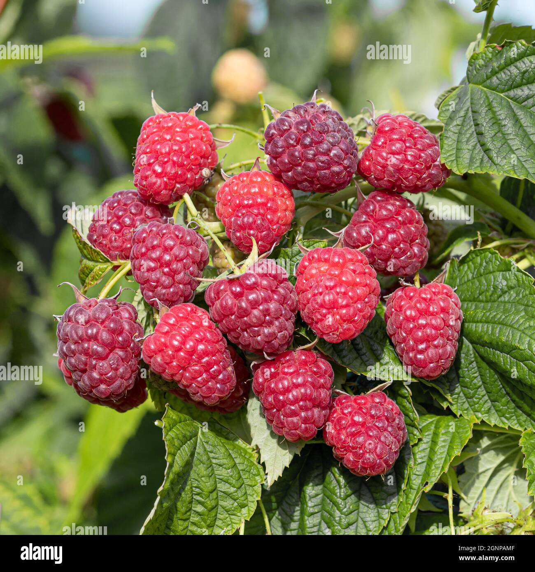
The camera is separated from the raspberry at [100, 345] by 0.210 metres.
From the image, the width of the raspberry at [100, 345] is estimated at 0.020 metres.
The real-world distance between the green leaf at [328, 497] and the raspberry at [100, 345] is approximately 0.070 metres.
